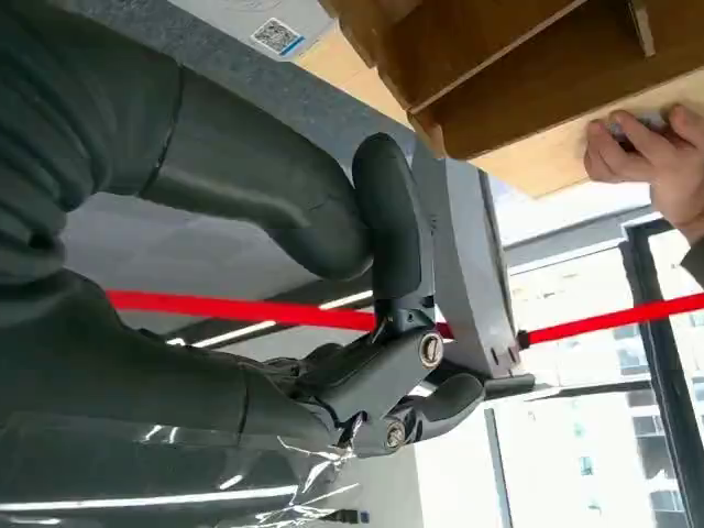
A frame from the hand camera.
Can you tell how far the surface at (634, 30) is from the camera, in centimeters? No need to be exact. around 19 cm
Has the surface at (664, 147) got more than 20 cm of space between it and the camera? yes
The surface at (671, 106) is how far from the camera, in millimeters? around 456 mm
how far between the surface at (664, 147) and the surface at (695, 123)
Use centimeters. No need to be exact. around 4 cm
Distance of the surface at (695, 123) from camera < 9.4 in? no
